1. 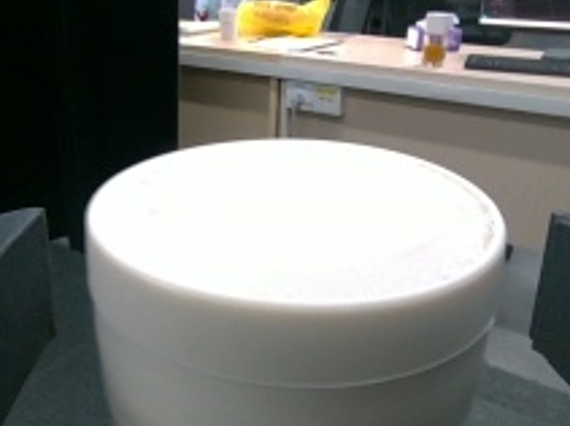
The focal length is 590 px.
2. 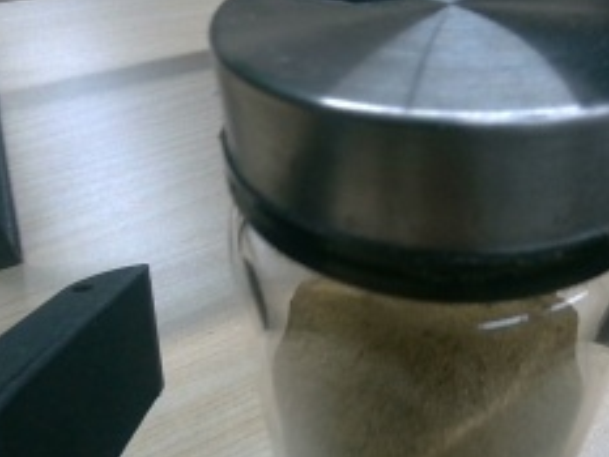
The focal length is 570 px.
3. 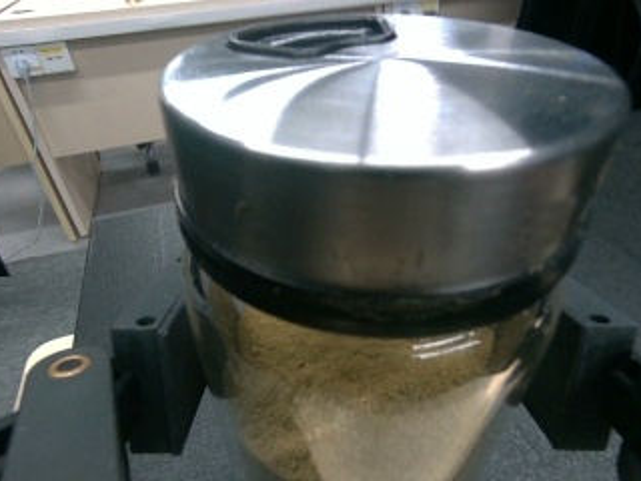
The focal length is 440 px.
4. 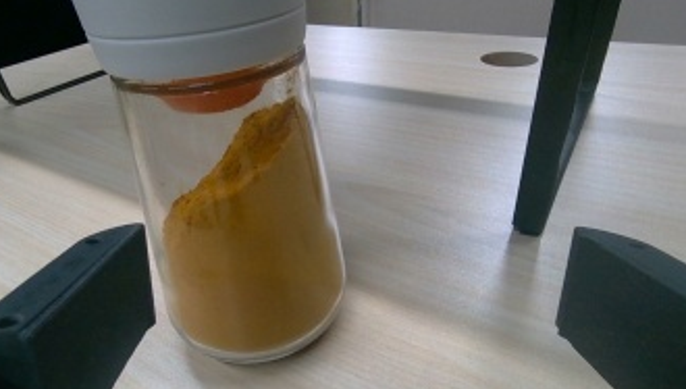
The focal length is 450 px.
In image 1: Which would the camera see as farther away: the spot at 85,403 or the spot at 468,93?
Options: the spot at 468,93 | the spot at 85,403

the spot at 468,93

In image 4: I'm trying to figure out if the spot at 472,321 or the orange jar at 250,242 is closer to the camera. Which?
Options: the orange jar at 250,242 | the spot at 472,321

the orange jar at 250,242

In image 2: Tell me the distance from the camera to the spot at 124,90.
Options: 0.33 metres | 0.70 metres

0.33 metres

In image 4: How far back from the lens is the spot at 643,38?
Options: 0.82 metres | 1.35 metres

1.35 metres

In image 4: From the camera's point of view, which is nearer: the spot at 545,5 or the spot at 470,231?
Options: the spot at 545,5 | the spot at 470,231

the spot at 470,231

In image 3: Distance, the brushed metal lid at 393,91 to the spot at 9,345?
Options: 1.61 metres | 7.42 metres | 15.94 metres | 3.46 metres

1.61 metres

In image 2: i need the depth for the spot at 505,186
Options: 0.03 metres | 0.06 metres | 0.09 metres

0.06 metres

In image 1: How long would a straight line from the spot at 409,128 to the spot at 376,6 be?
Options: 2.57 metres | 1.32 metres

1.32 metres

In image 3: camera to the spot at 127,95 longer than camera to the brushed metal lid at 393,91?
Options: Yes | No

Yes

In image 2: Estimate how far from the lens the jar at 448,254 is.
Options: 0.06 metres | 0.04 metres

0.06 metres

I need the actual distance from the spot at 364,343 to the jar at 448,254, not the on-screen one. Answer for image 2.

0.02 metres

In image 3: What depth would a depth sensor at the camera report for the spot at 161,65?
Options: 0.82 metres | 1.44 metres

1.44 metres

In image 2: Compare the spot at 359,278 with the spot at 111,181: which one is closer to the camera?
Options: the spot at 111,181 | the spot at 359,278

the spot at 359,278

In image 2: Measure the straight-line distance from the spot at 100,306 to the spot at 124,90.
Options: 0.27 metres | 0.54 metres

0.27 metres

